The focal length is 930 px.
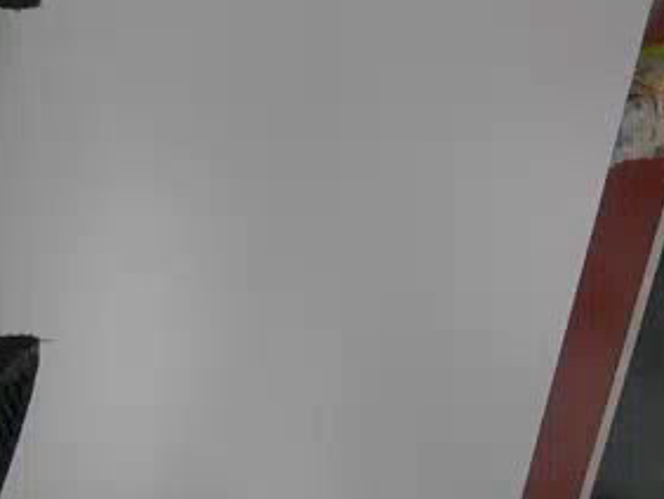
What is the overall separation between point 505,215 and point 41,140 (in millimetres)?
271

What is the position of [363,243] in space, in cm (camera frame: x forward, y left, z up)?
(39.2, -1.4, 0.3)

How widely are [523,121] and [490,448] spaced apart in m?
0.214

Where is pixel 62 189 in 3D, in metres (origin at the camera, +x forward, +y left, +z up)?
(0.274, 0.079, 0.018)

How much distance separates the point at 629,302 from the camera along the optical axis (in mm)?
3104

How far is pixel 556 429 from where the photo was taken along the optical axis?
300.2 centimetres

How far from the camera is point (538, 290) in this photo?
0.533m

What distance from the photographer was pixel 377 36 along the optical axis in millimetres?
350

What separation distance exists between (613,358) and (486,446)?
2.779 metres

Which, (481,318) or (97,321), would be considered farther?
(481,318)

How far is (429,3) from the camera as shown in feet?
1.197

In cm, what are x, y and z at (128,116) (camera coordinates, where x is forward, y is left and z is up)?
(28.1, 6.1, 4.0)

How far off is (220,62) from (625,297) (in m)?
2.945

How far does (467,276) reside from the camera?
46.7 centimetres

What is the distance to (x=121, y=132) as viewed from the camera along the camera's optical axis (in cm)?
28.1

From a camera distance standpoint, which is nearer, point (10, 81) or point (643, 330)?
point (10, 81)

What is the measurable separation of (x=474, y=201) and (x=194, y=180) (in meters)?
0.178

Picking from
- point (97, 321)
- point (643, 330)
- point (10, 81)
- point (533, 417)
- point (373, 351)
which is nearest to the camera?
point (10, 81)

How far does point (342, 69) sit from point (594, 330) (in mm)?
2761

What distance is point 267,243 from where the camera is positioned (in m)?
0.349

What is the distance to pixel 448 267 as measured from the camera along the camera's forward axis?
0.452 m

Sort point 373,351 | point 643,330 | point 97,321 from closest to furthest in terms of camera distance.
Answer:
point 97,321 < point 373,351 < point 643,330

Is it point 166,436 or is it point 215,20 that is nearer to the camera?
point 215,20
